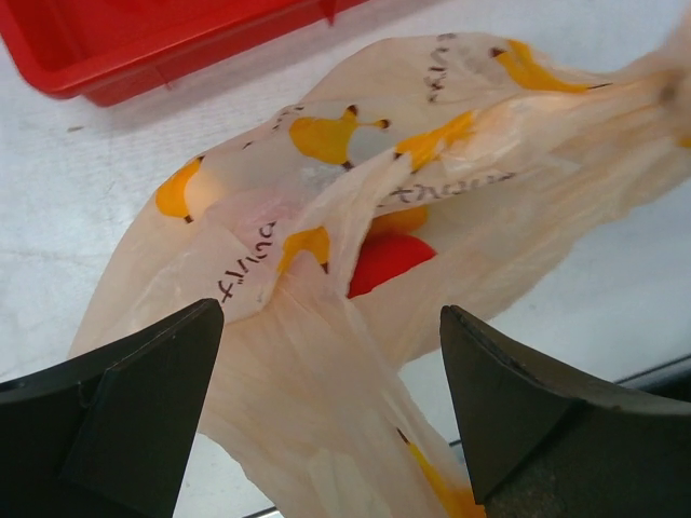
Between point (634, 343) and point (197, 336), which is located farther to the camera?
point (634, 343)

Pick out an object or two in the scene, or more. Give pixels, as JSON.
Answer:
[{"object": "twisted strip", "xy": [324, 243]}]

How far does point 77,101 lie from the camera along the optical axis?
337 millimetres

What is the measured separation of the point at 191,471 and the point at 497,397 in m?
0.32

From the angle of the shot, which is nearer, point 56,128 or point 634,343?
point 56,128

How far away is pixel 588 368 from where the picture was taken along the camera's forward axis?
395 millimetres

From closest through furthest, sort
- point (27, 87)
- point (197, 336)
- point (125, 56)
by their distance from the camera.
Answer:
point (197, 336) → point (125, 56) → point (27, 87)

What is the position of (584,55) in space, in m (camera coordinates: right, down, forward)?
(0.229, -0.198, 0.398)

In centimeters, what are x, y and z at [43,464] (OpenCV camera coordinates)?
(-5.0, 3.3, 7.0)

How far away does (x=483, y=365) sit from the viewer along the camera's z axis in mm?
110

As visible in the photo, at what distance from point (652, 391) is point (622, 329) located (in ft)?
0.21

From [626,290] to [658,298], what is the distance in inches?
1.37

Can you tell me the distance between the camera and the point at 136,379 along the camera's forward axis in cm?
9.6

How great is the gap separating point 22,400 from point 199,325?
6.7 centimetres

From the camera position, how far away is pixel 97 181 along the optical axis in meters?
0.34

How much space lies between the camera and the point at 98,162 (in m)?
0.34

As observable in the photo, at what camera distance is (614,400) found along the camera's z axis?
0.07m

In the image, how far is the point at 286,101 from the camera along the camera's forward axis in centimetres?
35.9
